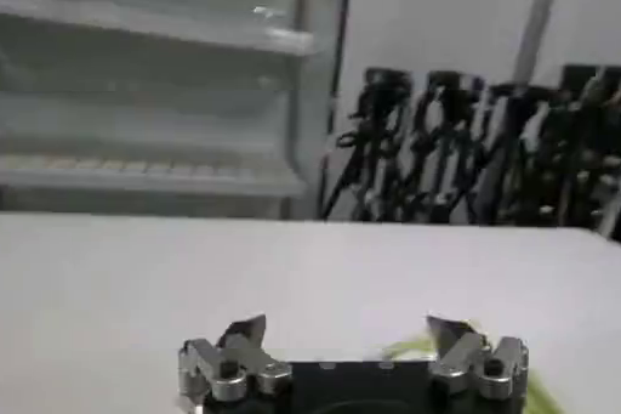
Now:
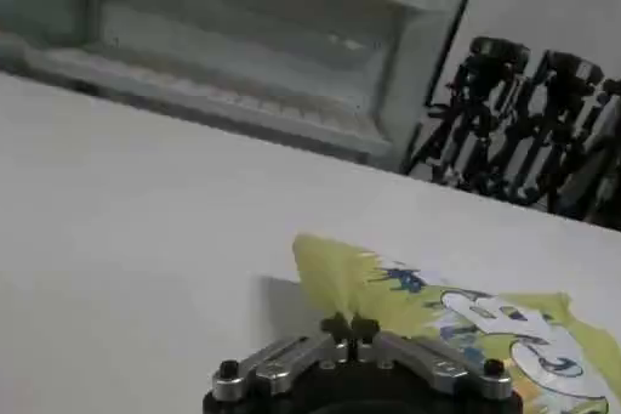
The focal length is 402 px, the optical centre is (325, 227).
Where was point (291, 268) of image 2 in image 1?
hidden
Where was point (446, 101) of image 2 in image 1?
[353, 131]
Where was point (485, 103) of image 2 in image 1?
[387, 127]
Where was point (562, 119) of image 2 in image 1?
[459, 128]
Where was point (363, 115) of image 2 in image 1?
[277, 159]
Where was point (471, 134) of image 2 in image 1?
[381, 157]
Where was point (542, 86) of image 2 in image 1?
[435, 102]
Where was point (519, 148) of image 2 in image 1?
[427, 162]
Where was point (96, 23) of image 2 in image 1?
out of view
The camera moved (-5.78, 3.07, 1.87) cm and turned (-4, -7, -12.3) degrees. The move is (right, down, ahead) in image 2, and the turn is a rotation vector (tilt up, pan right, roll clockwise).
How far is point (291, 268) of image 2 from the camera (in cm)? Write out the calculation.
Same point in image 1: hidden, so can't triangulate
Depth by eye ≈ 32.3 cm
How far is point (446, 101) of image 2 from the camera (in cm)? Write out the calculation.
Same point in image 1: (353, 131)
Lens distortion: small
Corrected for the turn = (353, 131) rotated by (4, 7, 12.3) degrees = (428, 113)
Shift in x = 428 - 446 = -18 px
Pixels from centre = 428 - 325 = 103 px
Depth = (focal length · move right - pixels from centre · move ahead) / shift = (402 · (-5.78) - 103 · 1.87) / (-18) = (-2323.56 - 192.61) / (-18) = -2516.17 / (-18) = 139.8 cm
